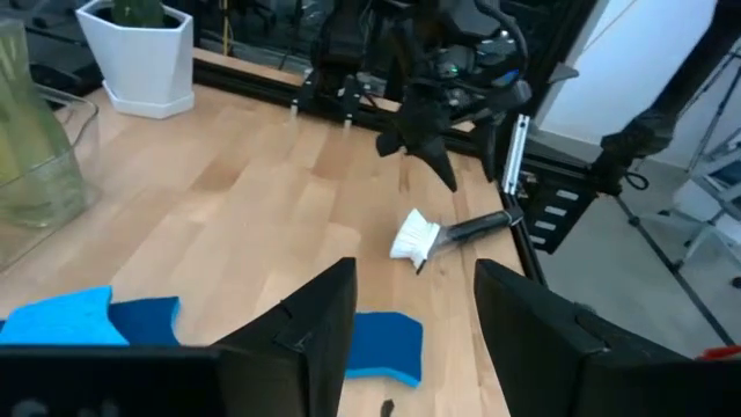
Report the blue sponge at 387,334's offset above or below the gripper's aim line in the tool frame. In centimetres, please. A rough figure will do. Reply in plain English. It's 19 cm down in the gripper's frame.
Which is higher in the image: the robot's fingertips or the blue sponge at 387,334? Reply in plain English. The robot's fingertips are higher in the image.
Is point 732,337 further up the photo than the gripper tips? No.
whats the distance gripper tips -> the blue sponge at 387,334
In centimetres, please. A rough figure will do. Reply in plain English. The gap is 29 cm.
